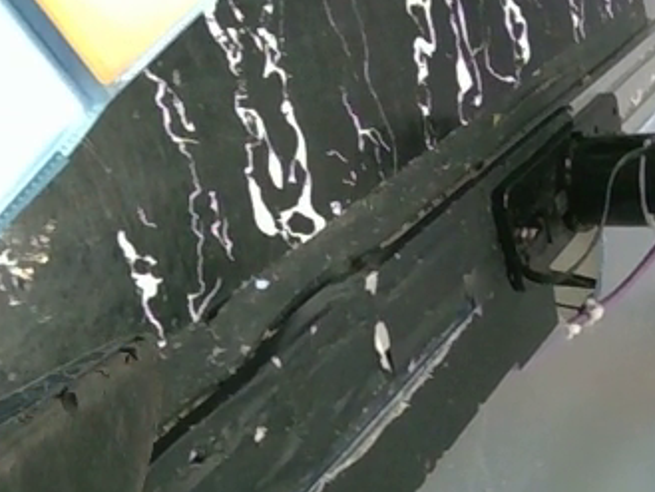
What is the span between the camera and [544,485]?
0.569 m

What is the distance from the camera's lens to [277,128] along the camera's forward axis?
0.362m

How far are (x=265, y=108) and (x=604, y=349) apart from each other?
399mm

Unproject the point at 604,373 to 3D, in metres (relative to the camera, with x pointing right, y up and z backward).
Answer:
(0.216, -0.099, -0.648)

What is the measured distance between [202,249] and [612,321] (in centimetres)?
43.0

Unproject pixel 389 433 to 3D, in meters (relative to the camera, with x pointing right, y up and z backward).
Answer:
(0.032, -0.093, -0.426)

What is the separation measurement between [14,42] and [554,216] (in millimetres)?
382

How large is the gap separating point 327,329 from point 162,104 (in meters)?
0.133

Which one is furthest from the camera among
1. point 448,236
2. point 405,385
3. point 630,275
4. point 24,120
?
point 630,275

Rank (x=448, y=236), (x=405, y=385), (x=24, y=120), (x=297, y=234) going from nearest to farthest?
(x=24, y=120) < (x=297, y=234) < (x=405, y=385) < (x=448, y=236)

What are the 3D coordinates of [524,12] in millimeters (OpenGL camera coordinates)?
(126, 148, -537)

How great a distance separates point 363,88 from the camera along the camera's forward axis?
1.338ft

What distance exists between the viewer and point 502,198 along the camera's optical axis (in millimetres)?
506

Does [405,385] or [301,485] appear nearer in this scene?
[301,485]

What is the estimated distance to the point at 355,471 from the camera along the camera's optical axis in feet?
1.330

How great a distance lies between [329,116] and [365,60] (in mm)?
40

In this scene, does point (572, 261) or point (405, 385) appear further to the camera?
point (572, 261)

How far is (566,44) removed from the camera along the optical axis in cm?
58.7

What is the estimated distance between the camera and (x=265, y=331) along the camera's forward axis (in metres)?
0.365

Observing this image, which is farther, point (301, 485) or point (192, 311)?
point (301, 485)

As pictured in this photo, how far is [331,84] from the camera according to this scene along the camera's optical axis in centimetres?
39.0

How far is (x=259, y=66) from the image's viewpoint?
355mm

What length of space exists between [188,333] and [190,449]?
45 millimetres
